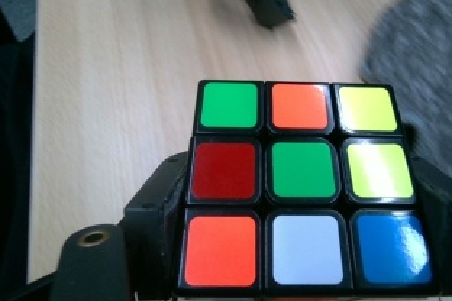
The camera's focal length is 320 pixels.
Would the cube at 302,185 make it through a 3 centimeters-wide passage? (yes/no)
yes
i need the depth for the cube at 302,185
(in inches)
3 inches
